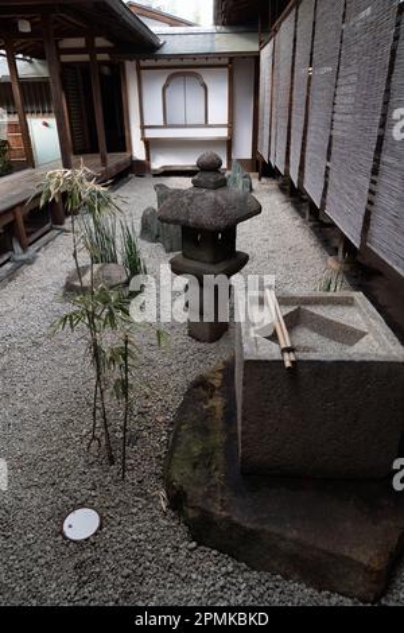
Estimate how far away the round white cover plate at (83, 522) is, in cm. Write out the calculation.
Edges: (62, 524), (100, 524)
Actual size: about 18.3 cm
Size in the image = 100 - 62 = 38 px
Focal length: about 430 px
Depth = focal length * actual size / size in the image = 430 * 18.3 / 38 = 207.1 cm
